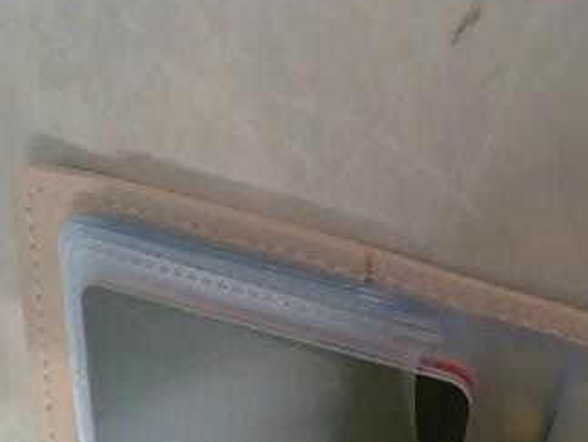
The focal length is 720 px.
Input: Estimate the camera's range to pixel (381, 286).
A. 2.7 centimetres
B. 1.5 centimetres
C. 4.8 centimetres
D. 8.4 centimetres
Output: D
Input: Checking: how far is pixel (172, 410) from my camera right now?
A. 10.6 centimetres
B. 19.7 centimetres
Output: A
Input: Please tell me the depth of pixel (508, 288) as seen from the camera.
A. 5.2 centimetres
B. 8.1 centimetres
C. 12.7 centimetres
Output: B
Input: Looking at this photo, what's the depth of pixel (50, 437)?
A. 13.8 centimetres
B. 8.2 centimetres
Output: A
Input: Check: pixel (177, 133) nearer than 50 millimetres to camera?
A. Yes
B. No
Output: B
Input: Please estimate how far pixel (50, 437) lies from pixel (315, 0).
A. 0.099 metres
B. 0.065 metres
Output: A
